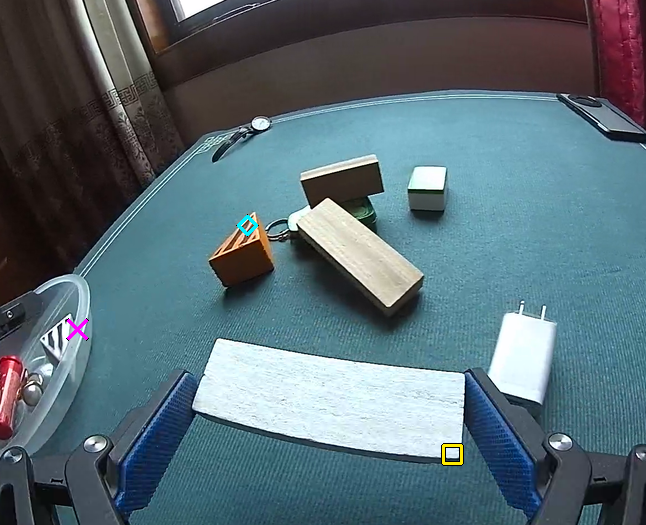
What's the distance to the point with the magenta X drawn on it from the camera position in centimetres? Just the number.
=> 21.6
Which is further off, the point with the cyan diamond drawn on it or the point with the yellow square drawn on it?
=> point with the cyan diamond drawn on it
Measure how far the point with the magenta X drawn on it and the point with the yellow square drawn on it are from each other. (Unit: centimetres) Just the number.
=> 27.0
